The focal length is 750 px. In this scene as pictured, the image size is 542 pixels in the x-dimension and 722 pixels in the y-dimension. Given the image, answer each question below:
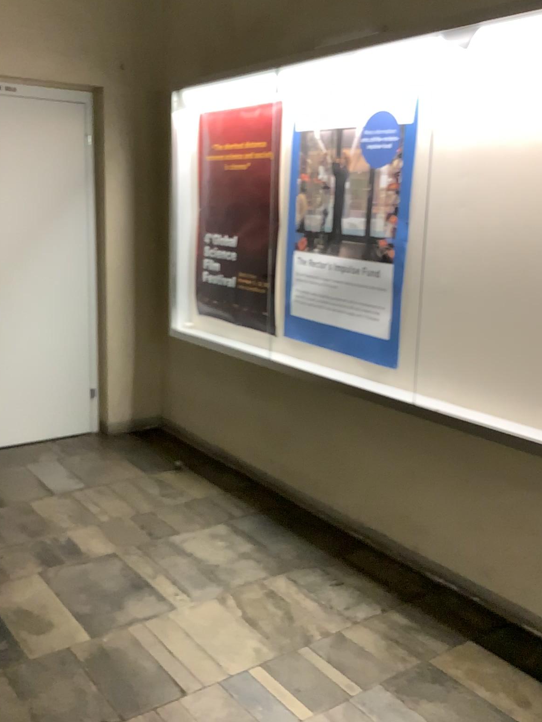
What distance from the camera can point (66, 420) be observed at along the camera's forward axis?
4.92m

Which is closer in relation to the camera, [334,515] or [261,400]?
[334,515]

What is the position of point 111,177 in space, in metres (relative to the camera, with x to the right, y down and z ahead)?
(-1.01, -1.17, 4.70)

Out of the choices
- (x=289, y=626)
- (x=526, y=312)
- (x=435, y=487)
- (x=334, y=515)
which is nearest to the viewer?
(x=526, y=312)

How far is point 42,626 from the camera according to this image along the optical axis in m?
2.78

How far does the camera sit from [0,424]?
15.3 feet

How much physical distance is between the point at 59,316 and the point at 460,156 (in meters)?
2.88

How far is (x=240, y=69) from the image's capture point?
3.97 metres

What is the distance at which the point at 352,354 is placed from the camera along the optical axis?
3.41 m

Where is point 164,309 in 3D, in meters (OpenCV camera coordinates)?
(-0.70, -0.34, 4.92)

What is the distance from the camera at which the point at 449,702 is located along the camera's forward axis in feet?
7.90

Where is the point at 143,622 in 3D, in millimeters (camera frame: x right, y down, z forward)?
(-473, 968, 2805)

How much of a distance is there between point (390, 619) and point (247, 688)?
2.22ft

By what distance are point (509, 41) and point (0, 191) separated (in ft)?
9.98

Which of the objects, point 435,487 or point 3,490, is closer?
point 435,487

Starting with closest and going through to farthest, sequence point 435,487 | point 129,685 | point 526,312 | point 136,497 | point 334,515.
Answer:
point 129,685, point 526,312, point 435,487, point 334,515, point 136,497

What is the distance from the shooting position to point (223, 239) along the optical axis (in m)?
4.17

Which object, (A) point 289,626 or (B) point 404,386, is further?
(B) point 404,386

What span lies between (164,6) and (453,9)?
2350mm

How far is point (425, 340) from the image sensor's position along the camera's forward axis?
9.95ft

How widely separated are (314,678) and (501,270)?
1.55 m

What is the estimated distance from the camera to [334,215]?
133 inches

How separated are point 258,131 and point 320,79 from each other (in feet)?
1.96
